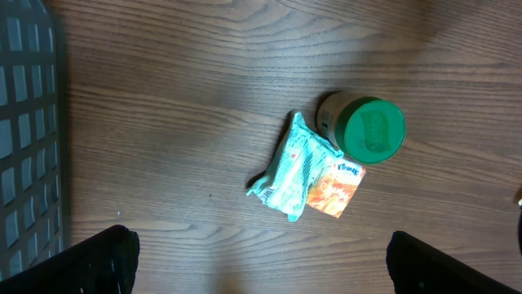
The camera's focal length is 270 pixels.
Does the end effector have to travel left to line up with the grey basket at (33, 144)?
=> Yep.
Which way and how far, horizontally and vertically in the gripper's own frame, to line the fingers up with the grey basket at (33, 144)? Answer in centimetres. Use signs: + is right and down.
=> -18.9, 2.1
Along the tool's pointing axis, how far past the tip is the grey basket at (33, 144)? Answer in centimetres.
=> 12.6
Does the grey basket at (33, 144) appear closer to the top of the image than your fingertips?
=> Yep.
